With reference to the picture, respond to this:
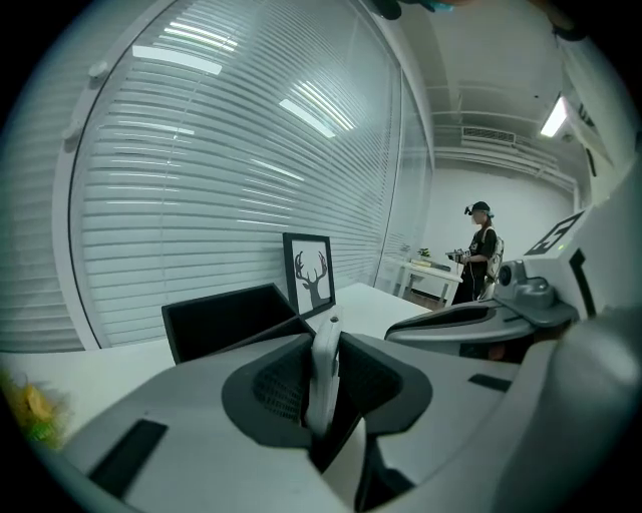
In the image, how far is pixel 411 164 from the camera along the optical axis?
1049 millimetres

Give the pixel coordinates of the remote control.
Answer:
(322, 375)

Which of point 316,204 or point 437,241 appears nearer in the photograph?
point 316,204

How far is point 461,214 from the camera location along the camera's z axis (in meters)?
2.11

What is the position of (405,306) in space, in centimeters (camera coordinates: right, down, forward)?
(31.9, 18.6, 52.8)

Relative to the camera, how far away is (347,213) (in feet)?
1.79

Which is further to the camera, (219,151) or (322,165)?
(322,165)

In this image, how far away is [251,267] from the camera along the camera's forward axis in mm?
319

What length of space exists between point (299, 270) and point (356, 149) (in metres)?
0.49

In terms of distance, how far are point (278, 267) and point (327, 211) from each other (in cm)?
22.9

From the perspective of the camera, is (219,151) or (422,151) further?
(422,151)

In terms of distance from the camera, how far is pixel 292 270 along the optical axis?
341 mm

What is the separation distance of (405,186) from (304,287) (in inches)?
43.67

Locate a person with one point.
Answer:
(478, 250)

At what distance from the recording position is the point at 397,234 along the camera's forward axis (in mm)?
1075

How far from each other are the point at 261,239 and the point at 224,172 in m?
0.16

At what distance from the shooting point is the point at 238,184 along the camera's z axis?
9.96 inches

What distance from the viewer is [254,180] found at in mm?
275

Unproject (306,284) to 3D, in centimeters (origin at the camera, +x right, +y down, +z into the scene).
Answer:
(-4.1, 6.5, 37.1)
